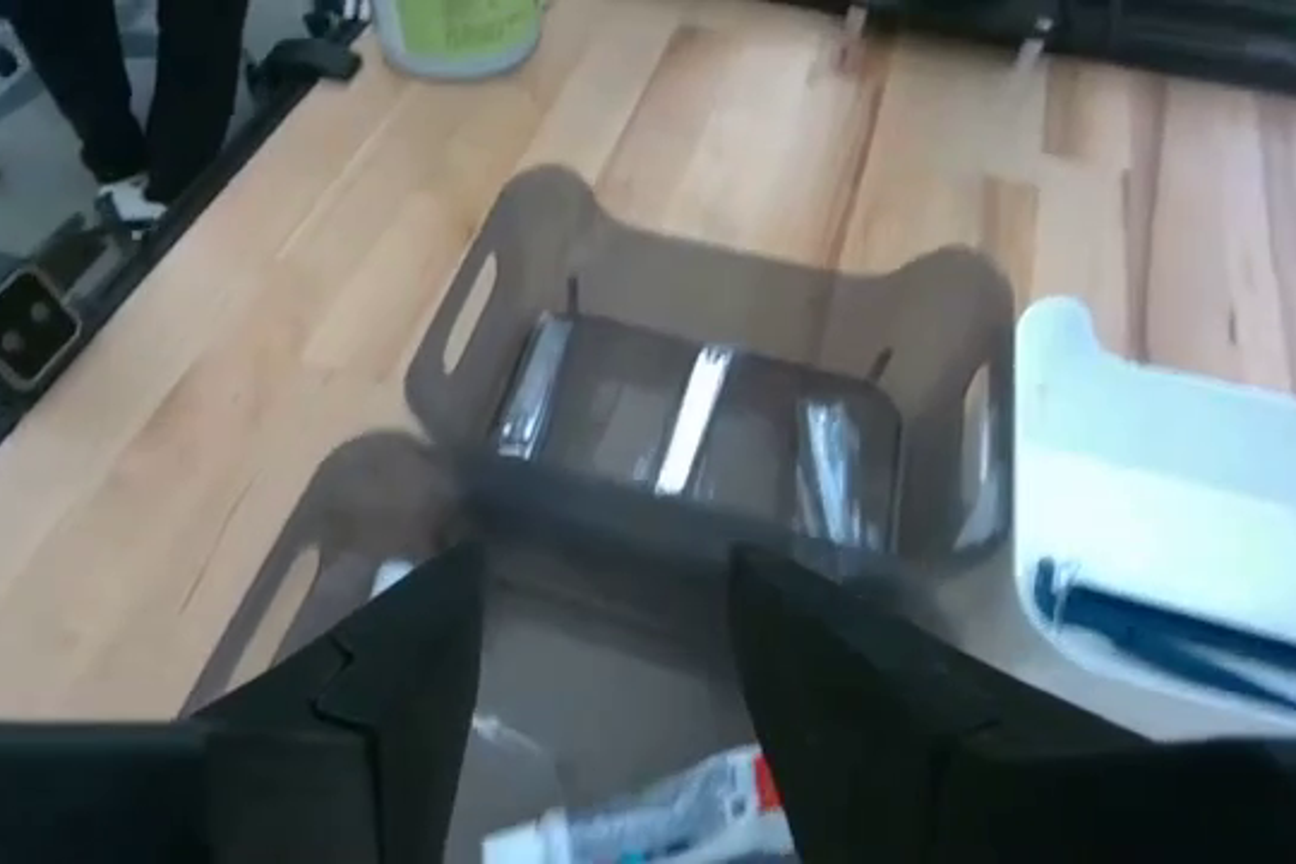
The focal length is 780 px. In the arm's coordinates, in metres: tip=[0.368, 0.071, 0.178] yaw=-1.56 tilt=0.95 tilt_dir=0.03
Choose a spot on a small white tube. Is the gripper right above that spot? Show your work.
Small white tube: pixel (644, 812)
Where the gripper would land: (590, 799)
Offset right in the image ≈ 0.017 m
Offset up in the image ≈ -0.007 m
Image right, in the arm's axes = (cos(yaw), sin(yaw)) = (cos(-1.56), sin(-1.56)) = (0.011, -1.000)
Image up, in the arm's axes = (-sin(yaw), cos(yaw)) = (1.000, 0.011)
Move = offset right · image right + offset up · image up = 0.017 · (0.011, -1.000) + (-0.007) · (1.000, 0.011) = (-0.007, -0.017) m
Target = tip + move = (0.368, 0.071) + (-0.007, -0.017) = (0.361, 0.054) m
Length of the move = √((-0.007)² + (-0.017)²) = 0.018 m
Lined up (within 0.02 m)? 0.018 < 0.02, so yes
